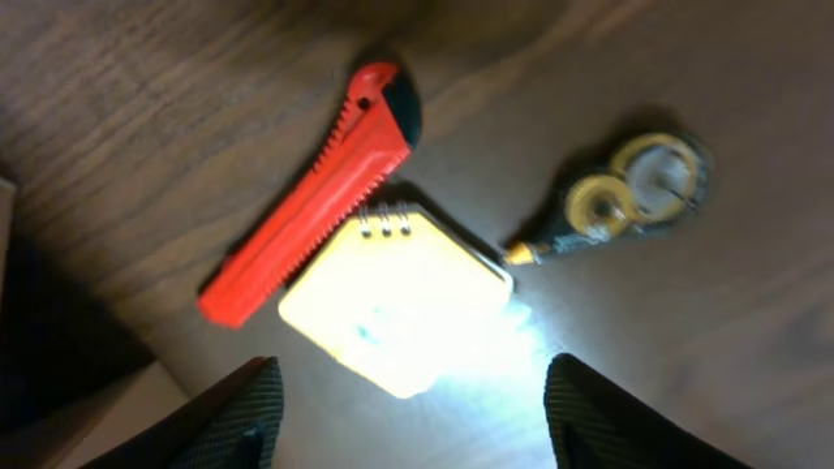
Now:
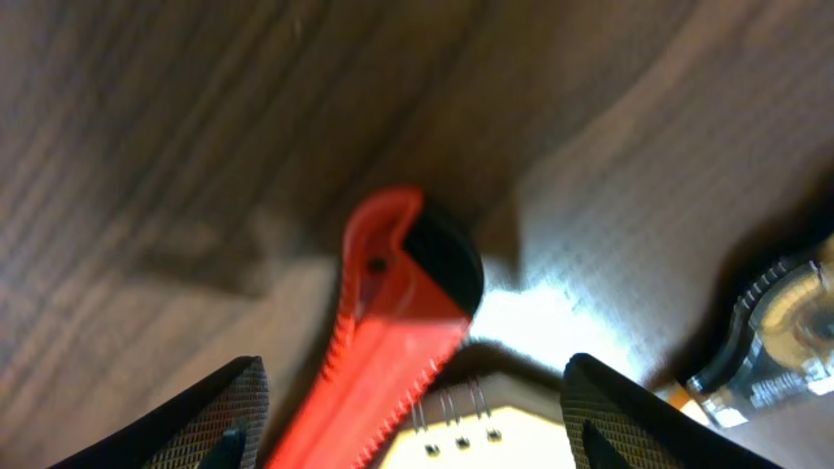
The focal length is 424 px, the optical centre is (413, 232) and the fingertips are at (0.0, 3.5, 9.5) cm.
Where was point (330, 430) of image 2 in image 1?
[309, 205]
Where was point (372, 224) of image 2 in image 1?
[368, 79]
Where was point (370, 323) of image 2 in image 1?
[351, 139]
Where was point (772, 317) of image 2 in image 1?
[573, 196]
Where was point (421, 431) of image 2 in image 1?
[363, 221]
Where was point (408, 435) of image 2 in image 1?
[355, 221]
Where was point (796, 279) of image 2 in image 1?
[589, 177]
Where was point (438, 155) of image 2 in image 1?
[412, 58]
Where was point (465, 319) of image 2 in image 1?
[408, 152]
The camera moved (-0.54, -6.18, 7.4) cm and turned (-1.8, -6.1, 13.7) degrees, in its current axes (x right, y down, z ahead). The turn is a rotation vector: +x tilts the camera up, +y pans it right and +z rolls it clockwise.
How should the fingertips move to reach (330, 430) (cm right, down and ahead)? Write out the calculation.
In image 1: (309, 205)
Lens distortion: small
Without the rotation = (309, 205) rotated by (1.8, 6.1, -13.7) degrees = (350, 212)
Parallax in y = 212 - 430 = -218 px
Pixels from centre = 212 - 232 = -20 px
Depth = (focal length * move down - pixels from centre * move ahead) / parallax = (424 * (-6.18) - (-20) * 7.4) / (-218) = (-2620.32 - (-148)) / (-218) = -2472.32 / (-218) = 11.3 cm
Right of the camera = (x - centre x) * depth / focal length = (330 - 413) * 11.3 / 424 = -2.2 cm
Down from the camera = (y - centre y) * depth / focal length = (430 - 232) * 11.3 / 424 = 5.3 cm
Offset = (right, down, depth) - fingertips = (-2.2, 5.3, 11.3) - (0.0, 3.5, 9.5) = (-2.2, 1.8, 1.8) cm
Between the fingers? no
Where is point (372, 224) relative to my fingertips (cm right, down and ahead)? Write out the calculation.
In image 1: (368, 79)
Lens distortion: small
Without the rotation = (368, 79) rotated by (1.8, 6.1, -13.7) degrees = (376, 75)
Parallax in y = 75 - 224 = -149 px
Pixels from centre = 75 - 232 = -157 px
Depth = (focal length * move down - pixels from centre * move ahead) / parallax = (424 * (-6.18) - (-157) * 7.4) / (-149) = (-2620.32 - (-1161.8)) / (-149) = -1458.52 / (-149) = 9.8 cm
Right of the camera = (x - centre x) * depth / focal length = (372 - 413) * 9.8 / 424 = -0.9 cm
Down from the camera = (y - centre y) * depth / focal length = (224 - 232) * 9.8 / 424 = -0.2 cm
Offset = (right, down, depth) - fingertips = (-0.9, -0.2, 9.8) - (0.0, 3.5, 9.5) = (-0.9, -3.7, 0.3) cm
Between the fingers? no
